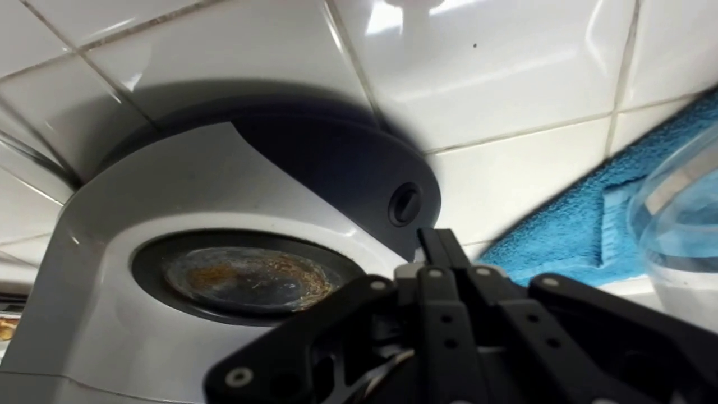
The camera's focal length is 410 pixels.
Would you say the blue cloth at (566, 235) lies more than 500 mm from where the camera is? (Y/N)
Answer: N
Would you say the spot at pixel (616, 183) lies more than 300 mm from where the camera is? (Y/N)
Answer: N
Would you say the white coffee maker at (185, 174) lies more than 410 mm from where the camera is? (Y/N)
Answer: N
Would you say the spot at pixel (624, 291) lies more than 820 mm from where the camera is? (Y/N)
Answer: N
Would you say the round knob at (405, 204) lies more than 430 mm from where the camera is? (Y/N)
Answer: N
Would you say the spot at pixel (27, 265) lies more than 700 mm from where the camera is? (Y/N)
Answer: N
